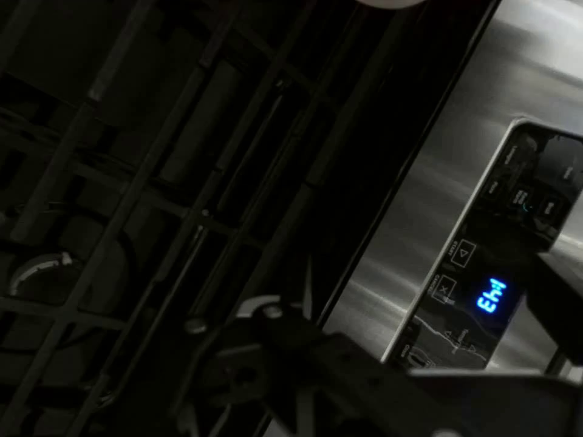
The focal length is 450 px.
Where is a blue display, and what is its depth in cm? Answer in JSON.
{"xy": [487, 302], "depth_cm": 32.0}
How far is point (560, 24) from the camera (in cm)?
34.4
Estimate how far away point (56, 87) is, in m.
0.281
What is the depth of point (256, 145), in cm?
38.5
